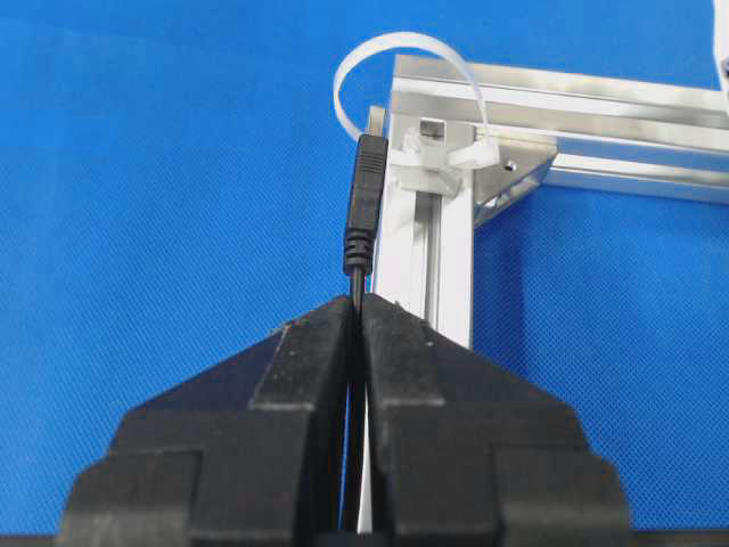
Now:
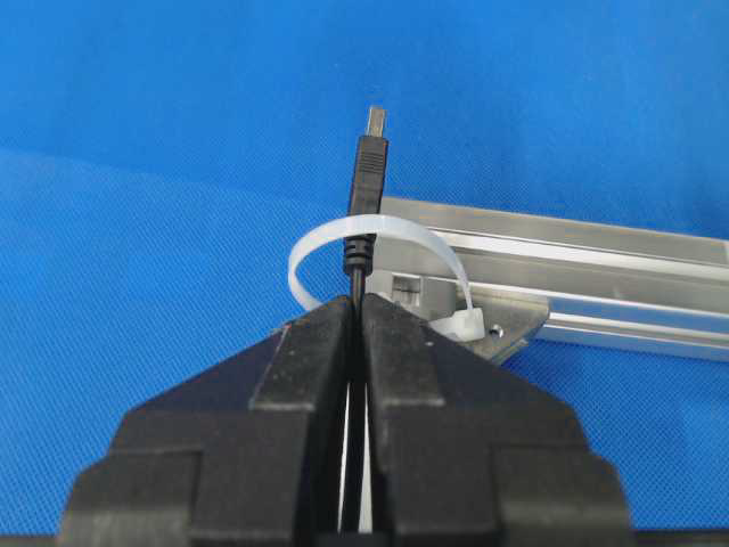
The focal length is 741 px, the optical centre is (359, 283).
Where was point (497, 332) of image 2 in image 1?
[510, 168]
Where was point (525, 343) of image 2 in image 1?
[535, 184]
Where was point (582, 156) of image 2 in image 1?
[591, 32]
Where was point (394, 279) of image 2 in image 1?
[422, 124]
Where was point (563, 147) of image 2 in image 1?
[574, 24]
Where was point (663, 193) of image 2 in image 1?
[665, 63]
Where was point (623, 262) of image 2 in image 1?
[624, 108]
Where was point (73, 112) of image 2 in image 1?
out of view
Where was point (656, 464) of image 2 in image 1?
[651, 285]
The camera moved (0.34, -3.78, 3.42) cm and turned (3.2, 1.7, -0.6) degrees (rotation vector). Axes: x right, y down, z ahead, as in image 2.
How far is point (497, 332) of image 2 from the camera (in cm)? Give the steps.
Same point in image 1: (510, 168)
Lens distortion: small
With the camera's turn undone = (510, 168) rotated by (-3.2, -1.7, 0.6) degrees = (487, 212)
Shift in y = 212 - 332 = -120 px
Pixels from centre = 212 - 283 = -71 px
Depth = (focal length * move down - pixels from centre * move ahead) / shift = (741 * (-3.78) - (-71) * 3.42) / (-120) = (-2800.98 - (-242.82)) / (-120) = -2558.16 / (-120) = 21.3 cm
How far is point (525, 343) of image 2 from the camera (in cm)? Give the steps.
Same point in image 1: (535, 184)
Lens distortion: small
With the camera's turn undone = (535, 184) rotated by (-3.2, -1.7, 0.6) degrees = (512, 228)
Shift in y = 228 - 343 = -115 px
Pixels from centre = 228 - 283 = -55 px
Depth = (focal length * move down - pixels from centre * move ahead) / shift = (741 * (-3.78) - (-55) * 3.42) / (-115) = (-2800.98 - (-188.1)) / (-115) = -2612.88 / (-115) = 22.7 cm
